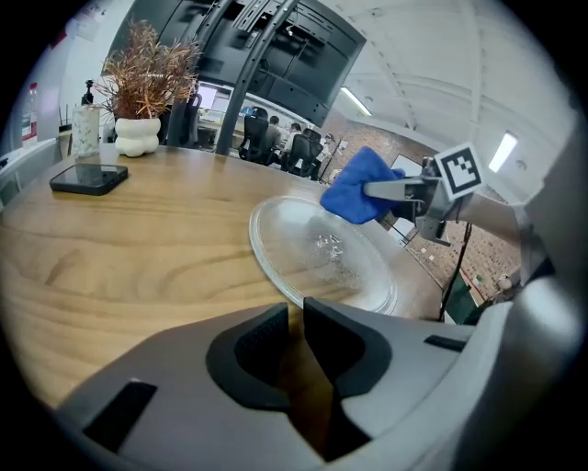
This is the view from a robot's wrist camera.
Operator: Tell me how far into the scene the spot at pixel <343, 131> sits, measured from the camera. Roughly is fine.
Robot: 3665 mm.
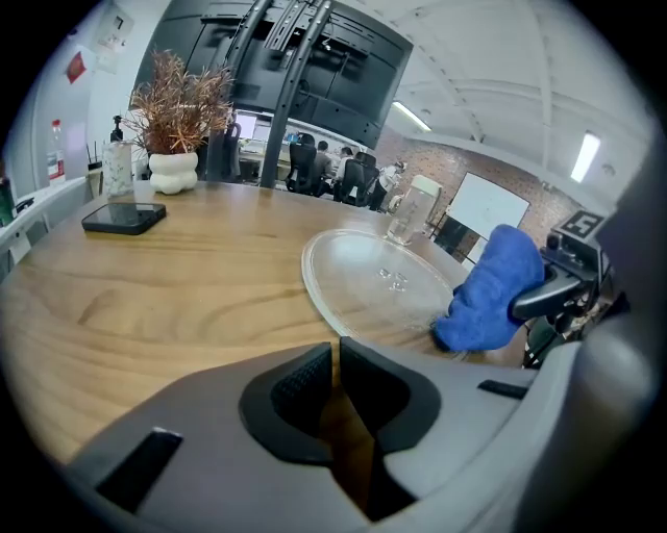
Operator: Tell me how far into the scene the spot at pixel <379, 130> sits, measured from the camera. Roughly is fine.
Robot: 600 mm.
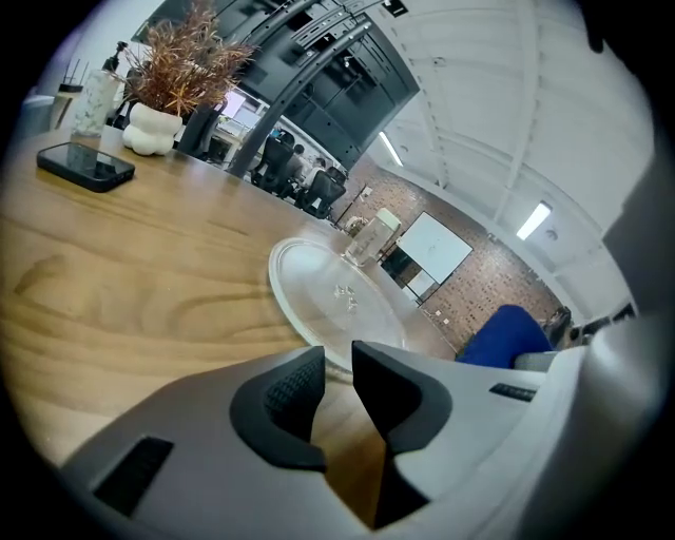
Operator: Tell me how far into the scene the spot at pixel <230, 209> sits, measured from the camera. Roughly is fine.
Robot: 220 mm.
